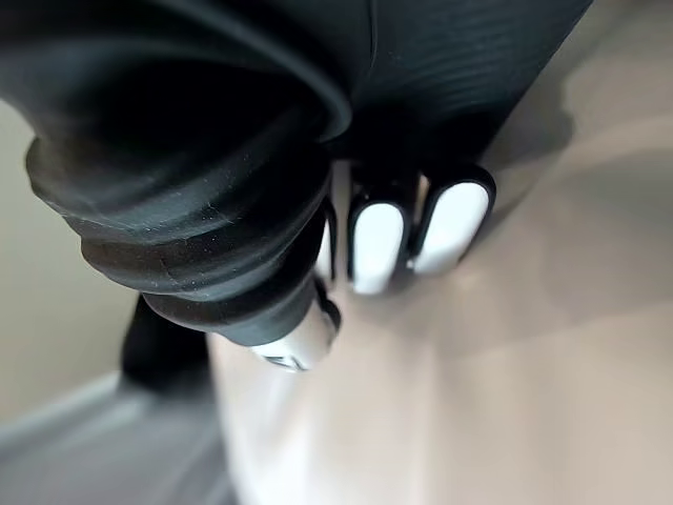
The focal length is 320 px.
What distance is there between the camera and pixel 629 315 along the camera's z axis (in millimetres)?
106

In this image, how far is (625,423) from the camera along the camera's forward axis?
9.9 centimetres

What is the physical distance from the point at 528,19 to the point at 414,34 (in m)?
0.03

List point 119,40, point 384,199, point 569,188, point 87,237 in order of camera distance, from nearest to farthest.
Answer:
1. point 119,40
2. point 87,237
3. point 384,199
4. point 569,188

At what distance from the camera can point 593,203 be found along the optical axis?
11.4 centimetres

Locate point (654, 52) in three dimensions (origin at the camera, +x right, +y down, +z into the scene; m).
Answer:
(0.114, -0.075, 0.108)

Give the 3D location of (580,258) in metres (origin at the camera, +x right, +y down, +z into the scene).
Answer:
(0.089, -0.003, 0.114)

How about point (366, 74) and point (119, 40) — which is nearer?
point (119, 40)

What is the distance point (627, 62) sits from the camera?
11.2cm

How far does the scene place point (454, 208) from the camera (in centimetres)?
9.3

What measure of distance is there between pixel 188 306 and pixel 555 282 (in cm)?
12.1

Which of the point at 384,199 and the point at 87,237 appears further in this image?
the point at 384,199

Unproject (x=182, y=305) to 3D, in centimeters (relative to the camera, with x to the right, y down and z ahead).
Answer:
(-3.0, 0.8, 6.6)

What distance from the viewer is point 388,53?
0.217ft

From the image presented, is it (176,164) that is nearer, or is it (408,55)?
(176,164)

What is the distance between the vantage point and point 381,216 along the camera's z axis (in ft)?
0.29

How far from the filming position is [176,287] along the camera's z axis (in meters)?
0.06

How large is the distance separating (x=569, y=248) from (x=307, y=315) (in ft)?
0.32

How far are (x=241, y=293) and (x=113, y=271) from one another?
0.97 inches

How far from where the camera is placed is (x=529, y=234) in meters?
0.12

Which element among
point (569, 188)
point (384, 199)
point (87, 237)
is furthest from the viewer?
point (569, 188)

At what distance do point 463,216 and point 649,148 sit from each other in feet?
0.24

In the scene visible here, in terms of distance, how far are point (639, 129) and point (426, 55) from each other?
0.10 m
